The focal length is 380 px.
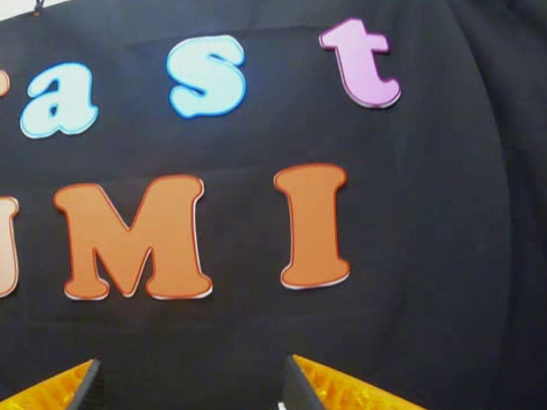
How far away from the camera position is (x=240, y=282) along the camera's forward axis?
0.781 metres

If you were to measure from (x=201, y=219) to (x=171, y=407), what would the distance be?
534 mm

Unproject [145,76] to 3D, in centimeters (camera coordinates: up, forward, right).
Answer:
(34.5, 78.3, -28.2)

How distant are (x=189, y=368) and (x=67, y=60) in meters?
0.929

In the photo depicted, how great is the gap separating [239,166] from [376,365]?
2.003 feet

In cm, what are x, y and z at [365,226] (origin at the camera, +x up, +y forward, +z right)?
(-5.0, 78.5, 19.7)

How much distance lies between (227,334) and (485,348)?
647 millimetres

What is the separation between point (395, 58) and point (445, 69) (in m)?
0.123

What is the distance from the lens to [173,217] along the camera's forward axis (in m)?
0.782

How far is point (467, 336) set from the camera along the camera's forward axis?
768mm

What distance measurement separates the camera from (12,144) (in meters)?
0.784

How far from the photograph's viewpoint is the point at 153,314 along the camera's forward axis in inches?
30.52

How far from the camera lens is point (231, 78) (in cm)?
77.9

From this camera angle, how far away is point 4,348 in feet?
2.530

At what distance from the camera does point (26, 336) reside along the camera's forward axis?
2.531ft

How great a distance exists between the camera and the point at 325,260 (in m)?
0.788

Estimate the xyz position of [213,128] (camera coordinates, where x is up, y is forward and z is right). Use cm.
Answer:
(18.7, 78.2, -12.3)

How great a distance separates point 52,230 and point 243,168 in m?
0.485
